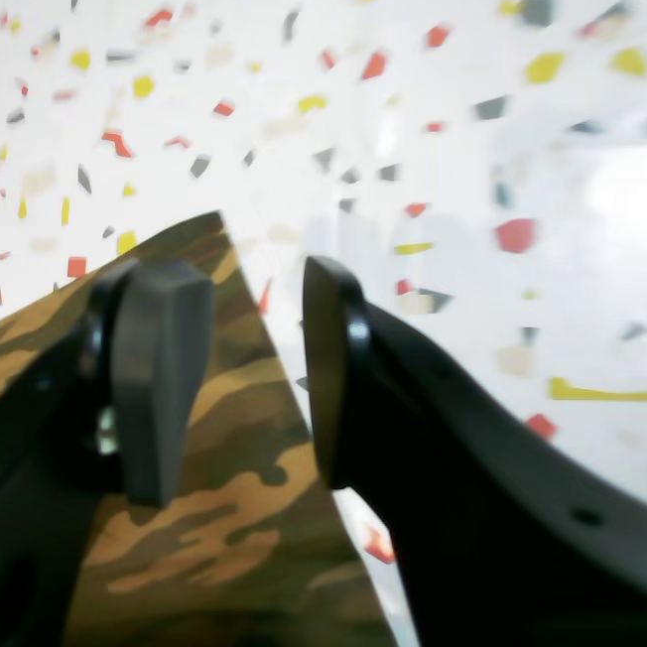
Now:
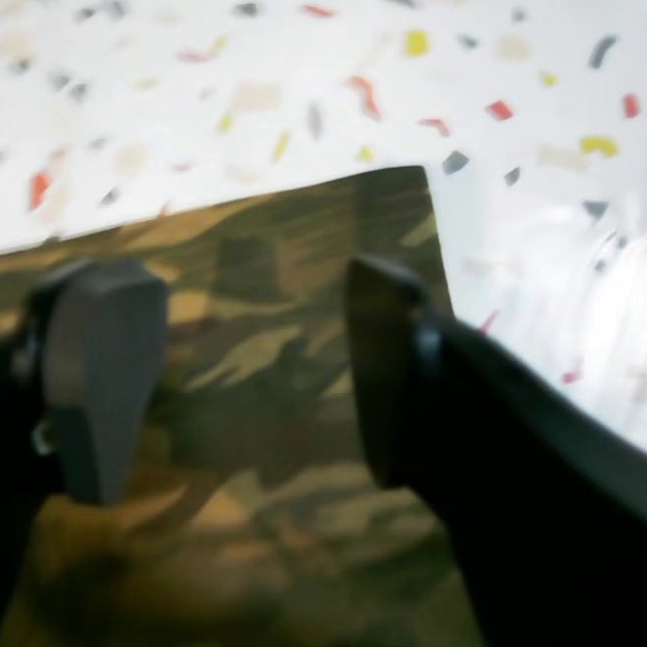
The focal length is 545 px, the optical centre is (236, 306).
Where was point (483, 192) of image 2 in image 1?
[229, 180]
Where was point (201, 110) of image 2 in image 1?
[4, 208]
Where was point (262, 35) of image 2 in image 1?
[31, 132]
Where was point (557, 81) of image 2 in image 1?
[261, 66]
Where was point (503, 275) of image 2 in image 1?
[262, 244]
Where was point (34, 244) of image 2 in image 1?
out of view
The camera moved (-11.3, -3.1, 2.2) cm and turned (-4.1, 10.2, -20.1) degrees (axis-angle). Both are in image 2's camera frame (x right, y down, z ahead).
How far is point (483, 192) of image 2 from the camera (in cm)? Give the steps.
Match in image 1: (229, 180)
Lens distortion: small
Corrected for the turn = (229, 180) rotated by (4.1, -10.2, 20.1) degrees = (184, 126)
Shift in x = 184 − 483 = -299 px
Pixels from centre = 184 − 236 = -52 px
Depth = (focal length × move right − pixels from centre × move ahead) / shift = (545 × (-11.3) − (-52) × 2.2) / (-299) = (-6158.5 − (-114.4)) / (-299) = -6044.1 / (-299) = 20.2 cm
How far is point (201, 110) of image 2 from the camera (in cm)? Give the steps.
Match in image 1: (4, 208)
Lens distortion: small
Corrected for the turn = (4, 208) rotated by (4.1, -10.2, 20.1) degrees = (-63, 56)
Shift in x = -63 − 201 = -264 px
Pixels from centre = -63 − 236 = -299 px
Depth = (focal length × move right − pixels from centre × move ahead) / shift = (545 × (-11.3) − (-299) × 2.2) / (-264) = (-6158.5 − (-657.8)) / (-264) = -5500.7 / (-264) = 20.8 cm
